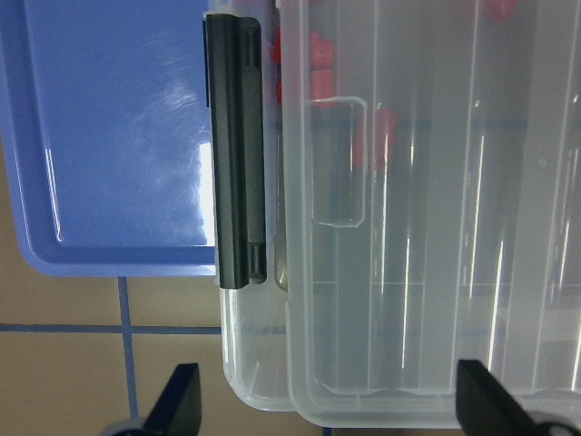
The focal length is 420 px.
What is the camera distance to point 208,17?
9.92 inches

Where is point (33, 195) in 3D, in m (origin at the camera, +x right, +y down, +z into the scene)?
(-0.272, -0.025, 0.440)

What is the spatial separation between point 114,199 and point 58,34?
0.173 m

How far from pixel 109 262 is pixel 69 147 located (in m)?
0.129

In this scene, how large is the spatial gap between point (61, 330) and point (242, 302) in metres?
0.313

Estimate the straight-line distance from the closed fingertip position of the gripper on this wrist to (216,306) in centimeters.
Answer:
34.1

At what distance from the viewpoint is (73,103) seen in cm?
43.4

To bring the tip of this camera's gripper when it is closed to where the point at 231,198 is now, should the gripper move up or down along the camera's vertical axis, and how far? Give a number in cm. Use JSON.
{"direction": "up", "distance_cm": 7.1}

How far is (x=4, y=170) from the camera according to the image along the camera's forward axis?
45.3 centimetres

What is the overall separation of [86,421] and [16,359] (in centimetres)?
11.4

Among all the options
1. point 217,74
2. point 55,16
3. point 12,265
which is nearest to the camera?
point 217,74

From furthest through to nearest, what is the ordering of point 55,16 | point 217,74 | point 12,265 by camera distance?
point 12,265 → point 55,16 → point 217,74

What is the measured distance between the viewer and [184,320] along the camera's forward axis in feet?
1.602

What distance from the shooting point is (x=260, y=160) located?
0.279 metres

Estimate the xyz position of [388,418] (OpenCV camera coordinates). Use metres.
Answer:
(0.069, 0.144, 0.304)

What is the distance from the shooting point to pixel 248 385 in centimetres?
31.1

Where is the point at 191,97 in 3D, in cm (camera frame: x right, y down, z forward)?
(-10.4, -12.4, 42.9)

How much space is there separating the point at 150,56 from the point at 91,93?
73 mm

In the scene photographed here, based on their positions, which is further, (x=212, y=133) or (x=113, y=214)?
(x=113, y=214)

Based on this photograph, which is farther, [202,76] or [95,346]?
[95,346]

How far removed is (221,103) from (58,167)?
0.912 feet

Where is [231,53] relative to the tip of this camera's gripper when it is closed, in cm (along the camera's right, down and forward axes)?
(-5.0, -15.9, 9.7)

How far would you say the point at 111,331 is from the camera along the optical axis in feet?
1.621

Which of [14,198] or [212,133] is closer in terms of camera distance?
[212,133]

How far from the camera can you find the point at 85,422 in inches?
20.62

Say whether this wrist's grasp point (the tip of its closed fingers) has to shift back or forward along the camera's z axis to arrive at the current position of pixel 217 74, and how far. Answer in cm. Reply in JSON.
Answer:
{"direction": "forward", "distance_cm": 9.9}

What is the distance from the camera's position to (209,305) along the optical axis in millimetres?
483
